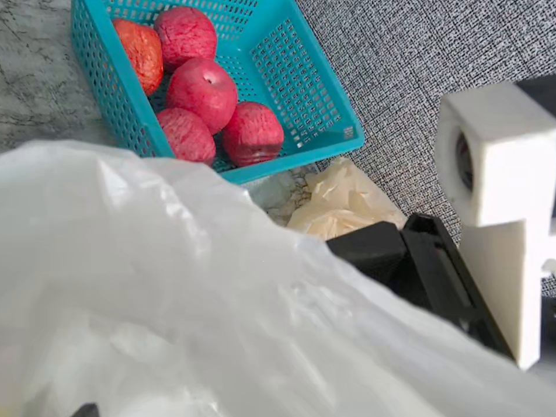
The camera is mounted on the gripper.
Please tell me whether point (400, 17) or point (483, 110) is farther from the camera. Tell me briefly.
point (400, 17)

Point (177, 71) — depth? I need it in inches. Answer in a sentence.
I'd say 16 inches.

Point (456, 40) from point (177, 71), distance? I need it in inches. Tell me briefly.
Estimated: 15 inches.

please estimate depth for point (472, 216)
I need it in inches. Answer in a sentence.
It's roughly 4 inches from the lens.

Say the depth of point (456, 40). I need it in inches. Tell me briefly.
Roughly 22 inches from the viewpoint.

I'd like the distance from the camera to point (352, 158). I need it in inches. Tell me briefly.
Around 27 inches.

